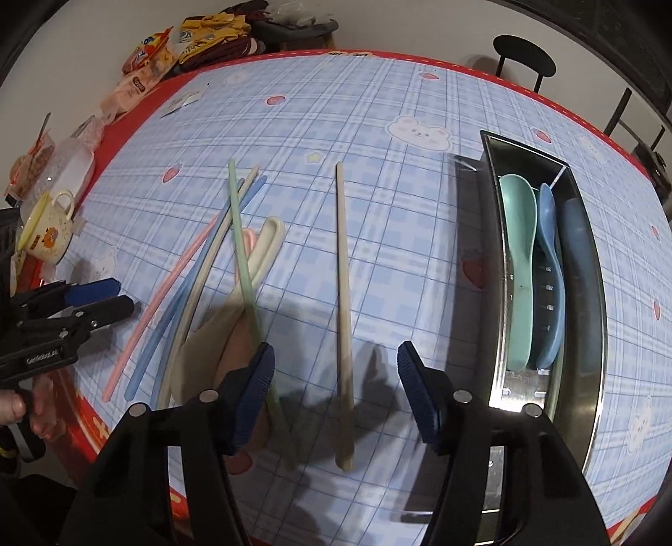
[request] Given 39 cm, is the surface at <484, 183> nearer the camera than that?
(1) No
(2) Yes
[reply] (2)
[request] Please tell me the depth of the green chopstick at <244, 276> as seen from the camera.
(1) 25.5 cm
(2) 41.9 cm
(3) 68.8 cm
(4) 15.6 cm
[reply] (4)
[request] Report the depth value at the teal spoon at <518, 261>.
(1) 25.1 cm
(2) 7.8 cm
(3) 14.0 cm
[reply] (3)
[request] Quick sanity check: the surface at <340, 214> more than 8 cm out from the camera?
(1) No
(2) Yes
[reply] (2)
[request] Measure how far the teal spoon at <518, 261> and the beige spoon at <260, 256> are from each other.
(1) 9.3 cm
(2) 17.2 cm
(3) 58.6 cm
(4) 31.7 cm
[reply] (2)
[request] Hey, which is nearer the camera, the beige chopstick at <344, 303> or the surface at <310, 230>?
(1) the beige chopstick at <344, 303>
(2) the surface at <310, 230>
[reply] (1)
